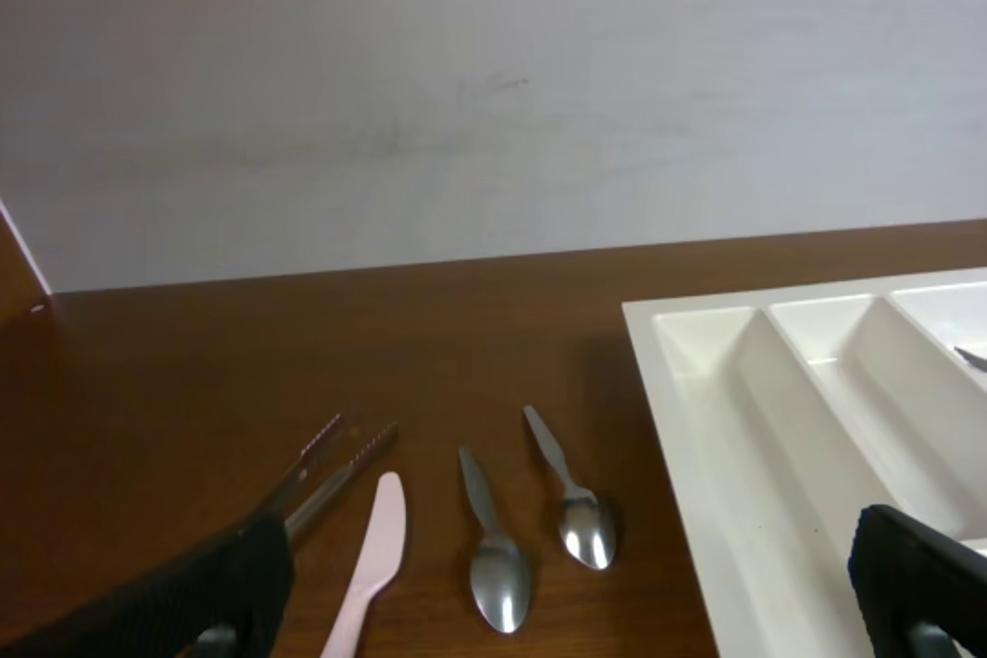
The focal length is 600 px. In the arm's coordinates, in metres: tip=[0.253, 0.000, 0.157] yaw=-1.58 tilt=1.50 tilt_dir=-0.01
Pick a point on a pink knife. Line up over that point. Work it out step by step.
Pink knife: at (381, 556)
Where the gripper would land: below the image
Gap right in the image ≈ -0.110 m
Gap up in the image ≈ 0.138 m
Image right, in the arm's axes = (cos(yaw), sin(yaw)) = (cos(-1.58), sin(-1.58)) = (-0.009, -1.000)
Image up, in the arm's axes = (-sin(yaw), cos(yaw)) = (1.000, -0.009)
Move = gap right · image right + gap up · image up = -0.110 · (-0.009, -1.000) + 0.138 · (1.000, -0.009) = (0.139, 0.109) m
New position = tip + move = (0.253, 0.000) + (0.139, 0.109) = (0.392, 0.109) m
Distance to move = √(0.139² + 0.109²) = 0.177 m
Lined up already (within 0.02 m)? 0.177 ≥ 0.02, so no
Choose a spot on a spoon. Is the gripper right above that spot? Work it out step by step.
Spoon: at (587, 523)
Where the gripper would land: below the image
Gap right in the image ≈ -0.004 m
Gap up in the image ≈ 0.144 m
Image right, in the arm's axes = (cos(yaw), sin(yaw)) = (cos(-1.58), sin(-1.58)) = (-0.009, -1.000)
Image up, in the arm's axes = (-sin(yaw), cos(yaw)) = (1.000, -0.009)
Move = gap right · image right + gap up · image up = -0.004 · (-0.009, -1.000) + 0.144 · (1.000, -0.009) = (0.144, 0.003) m
New position = tip + move = (0.253, 0.000) + (0.144, 0.003) = (0.397, 0.003) m
Distance to move = √(0.144² + 0.003²) = 0.144 m
Lined up (within 0.02 m)? 0.144 ≥ 0.02, so no
